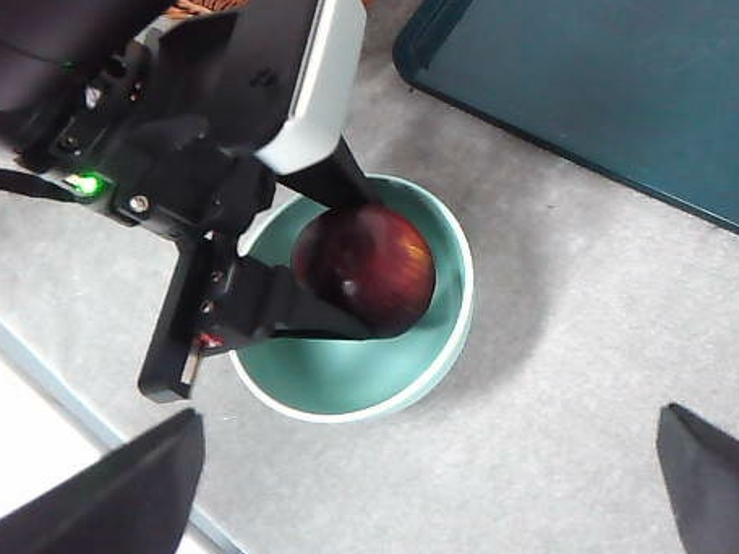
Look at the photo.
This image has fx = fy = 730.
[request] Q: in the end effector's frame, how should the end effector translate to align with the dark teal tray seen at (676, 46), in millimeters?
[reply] right by 131 and up by 34
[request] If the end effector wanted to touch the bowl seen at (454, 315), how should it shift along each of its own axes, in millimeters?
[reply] right by 10, down by 75 and forward by 196
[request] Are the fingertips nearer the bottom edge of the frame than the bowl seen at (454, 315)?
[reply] yep
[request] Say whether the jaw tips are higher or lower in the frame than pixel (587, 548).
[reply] higher
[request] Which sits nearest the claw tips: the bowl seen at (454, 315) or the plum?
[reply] plum
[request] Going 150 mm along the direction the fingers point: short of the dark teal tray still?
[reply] yep
